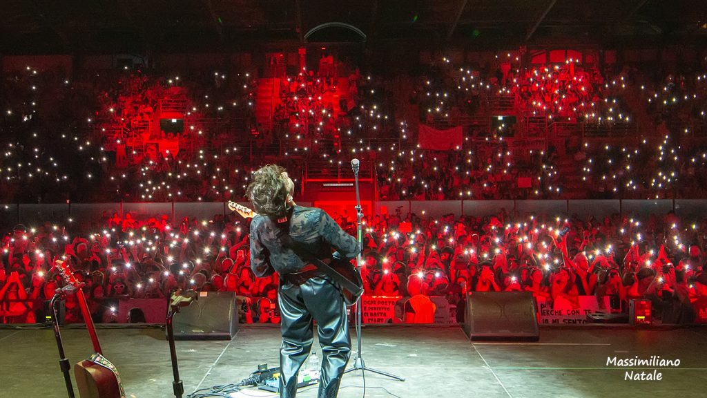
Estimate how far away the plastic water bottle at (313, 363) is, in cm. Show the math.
Edges: (314, 350), (313, 379)
Real size: about 22.7 cm
Size in pixels = sqrt((314 - 313)^2 + (379 - 350)^2) = 29 px
Focal length: about 600 px
Distance from the camera = focal length * real size / size in pixels = 600 * 22.7 / 29 = 469.7 cm
